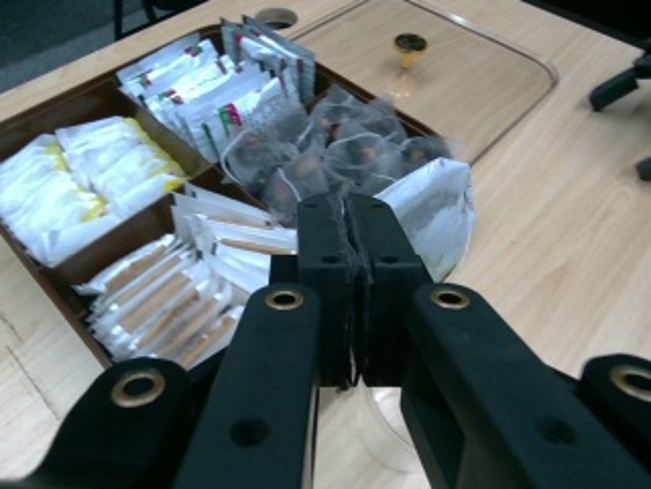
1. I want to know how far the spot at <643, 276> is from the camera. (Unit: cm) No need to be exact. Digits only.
33
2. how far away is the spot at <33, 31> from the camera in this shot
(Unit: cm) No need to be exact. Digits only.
157
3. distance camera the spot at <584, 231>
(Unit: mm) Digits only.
352
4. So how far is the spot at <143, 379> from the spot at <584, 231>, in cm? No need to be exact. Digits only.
37
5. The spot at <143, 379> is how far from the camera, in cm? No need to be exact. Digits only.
6
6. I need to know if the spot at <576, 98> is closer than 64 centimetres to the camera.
Yes.
